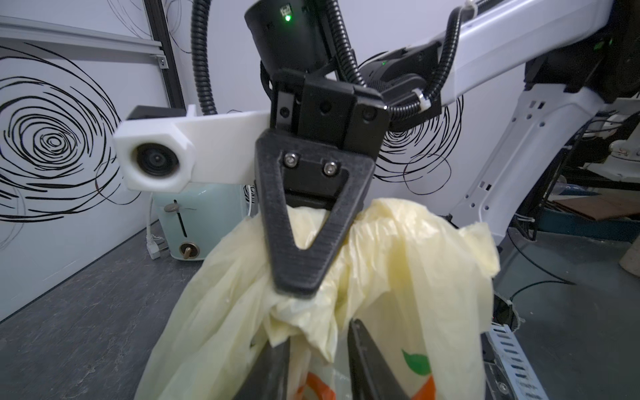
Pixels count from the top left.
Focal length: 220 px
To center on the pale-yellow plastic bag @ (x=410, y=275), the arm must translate right.
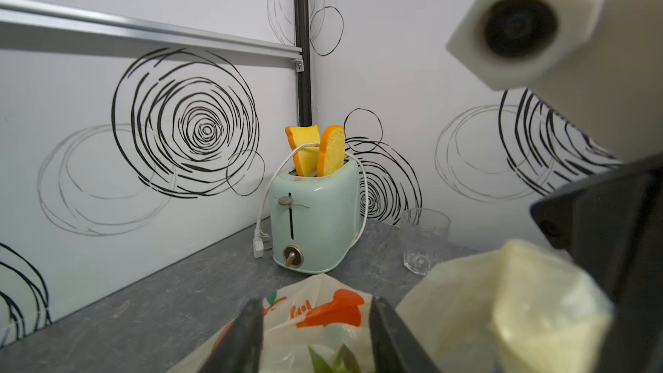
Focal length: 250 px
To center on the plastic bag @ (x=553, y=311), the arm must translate right.
